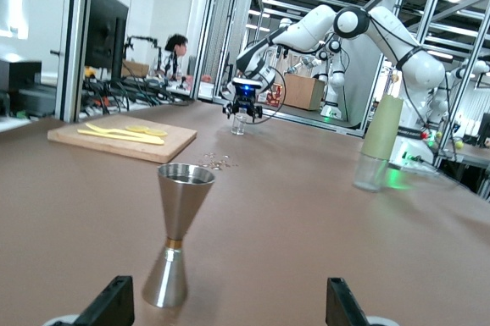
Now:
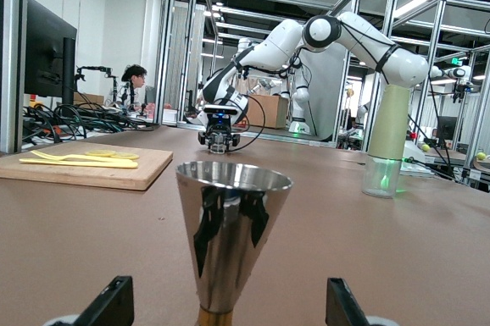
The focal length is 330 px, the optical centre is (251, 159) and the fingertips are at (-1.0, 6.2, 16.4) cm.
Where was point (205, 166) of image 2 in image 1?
[175, 166]
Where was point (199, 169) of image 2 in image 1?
[171, 168]
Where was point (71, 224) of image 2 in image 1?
[111, 184]
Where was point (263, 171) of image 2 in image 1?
[204, 170]
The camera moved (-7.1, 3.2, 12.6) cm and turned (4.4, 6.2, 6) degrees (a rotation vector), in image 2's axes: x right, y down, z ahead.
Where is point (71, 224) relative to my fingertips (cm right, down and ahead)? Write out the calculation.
Match in image 1: (111, 184)
Lens distortion: small
With the camera's turn undone = (111, 184) rotated by (-4.4, -6.2, -6) degrees = (70, 229)
Shift in y = 229 - 224 = 5 px, too small to triangulate
Estimated depth ≈ 33.8 cm
Right of the camera ≈ -18.7 cm
Down from the camera ≈ 6.8 cm
Offset = (right, down, depth) - fingertips = (-18.7, 6.8, 33.8) - (-1.0, 6.2, 16.4) = (-17.7, 0.6, 17.4) cm
Between the fingers? no
